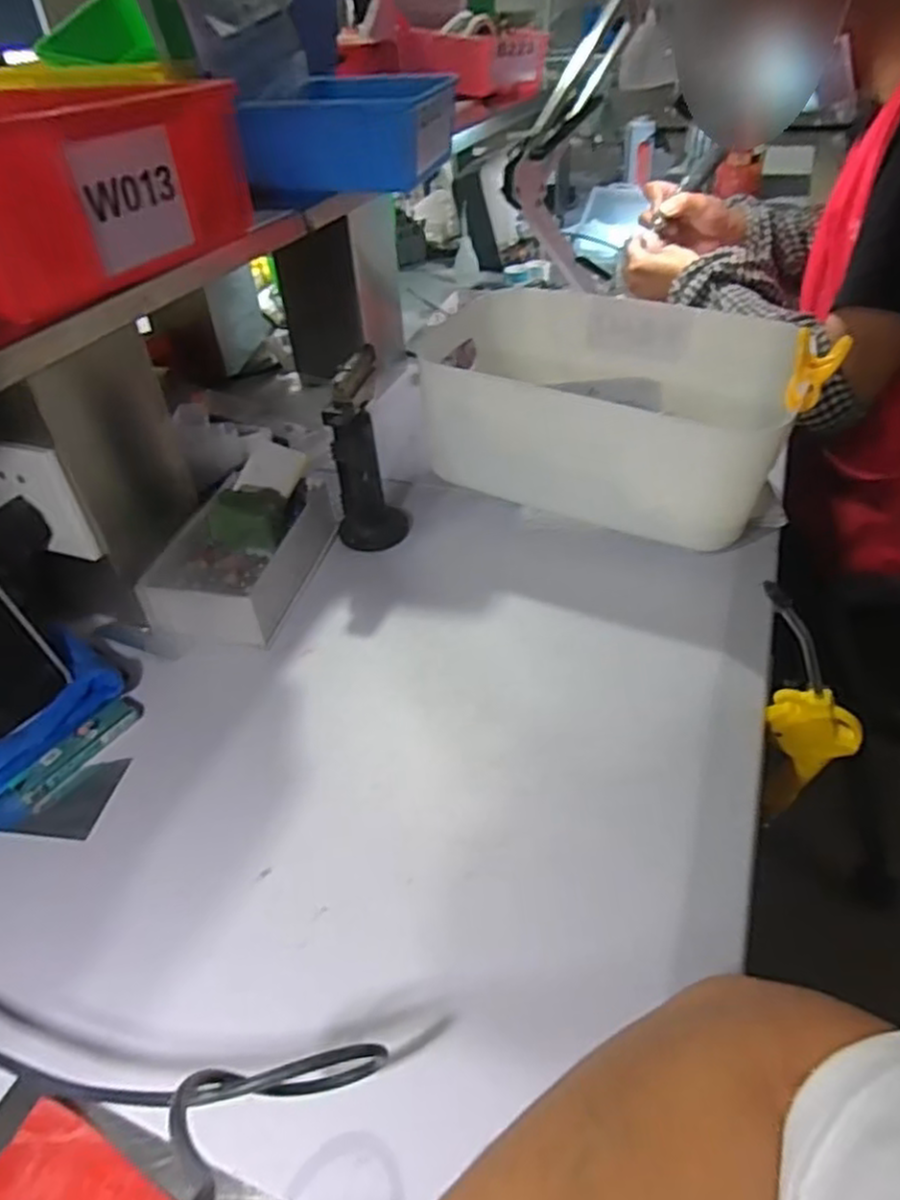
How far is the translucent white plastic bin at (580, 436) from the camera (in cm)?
62.9
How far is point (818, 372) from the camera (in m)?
0.490
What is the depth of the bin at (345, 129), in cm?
61.4
